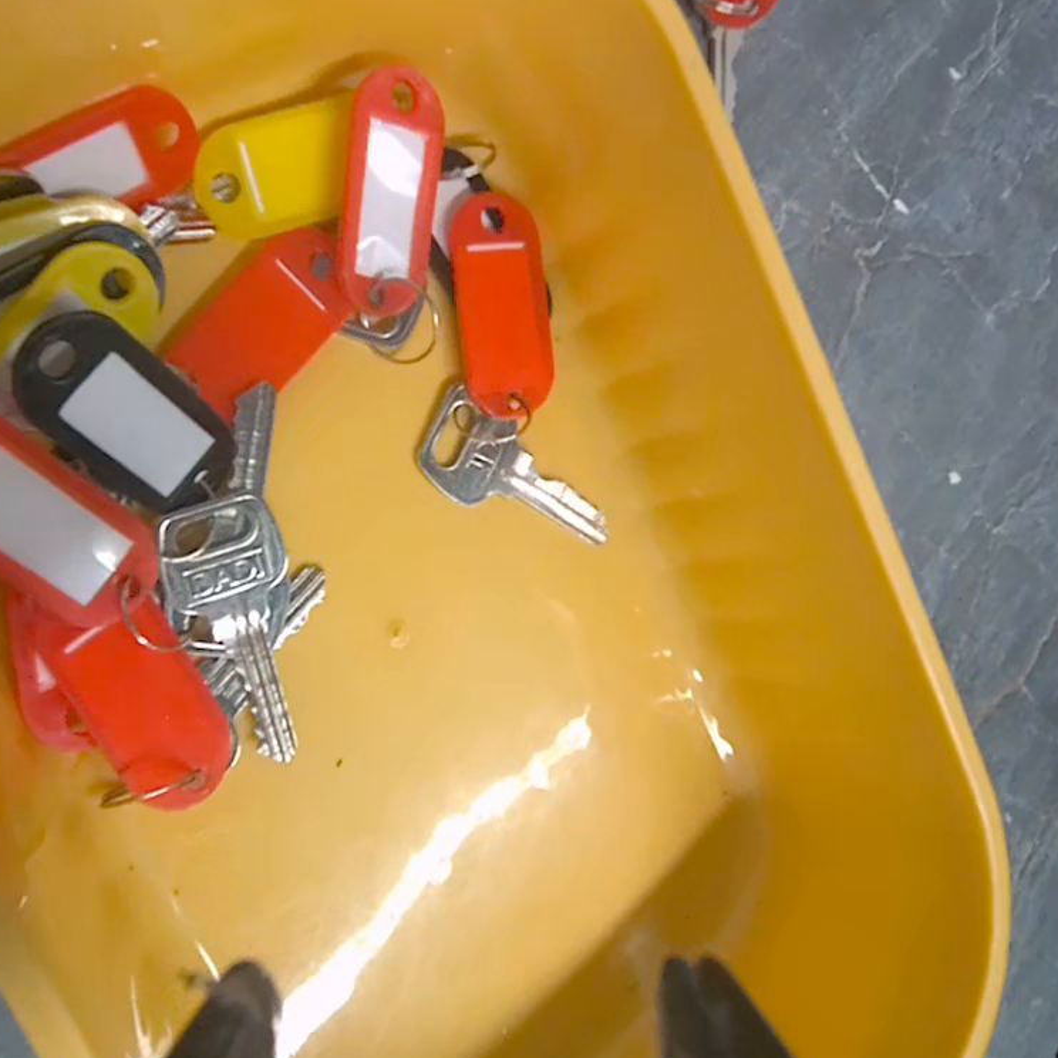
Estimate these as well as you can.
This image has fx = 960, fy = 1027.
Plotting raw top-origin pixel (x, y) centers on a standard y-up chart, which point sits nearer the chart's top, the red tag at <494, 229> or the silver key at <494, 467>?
The silver key
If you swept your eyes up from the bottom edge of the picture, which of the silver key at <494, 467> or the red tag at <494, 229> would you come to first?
The silver key
